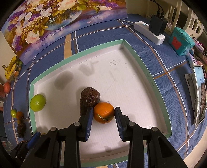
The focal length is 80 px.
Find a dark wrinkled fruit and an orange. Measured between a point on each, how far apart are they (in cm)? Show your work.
Dark wrinkled fruit: pixel (89, 100), depth ≈ 12.7 cm
Orange: pixel (104, 112), depth ≈ 11.0 cm
Offset across the image ≈ 2.7 cm
Depth offset = 12.7 − 11.0 = 1.7 cm
Distance = √(offset across the image² + depth offset²) = √(2.7² + 1.7²) = 3.2 cm
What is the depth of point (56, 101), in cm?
16.4
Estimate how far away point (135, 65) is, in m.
0.160
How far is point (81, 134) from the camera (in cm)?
6.7
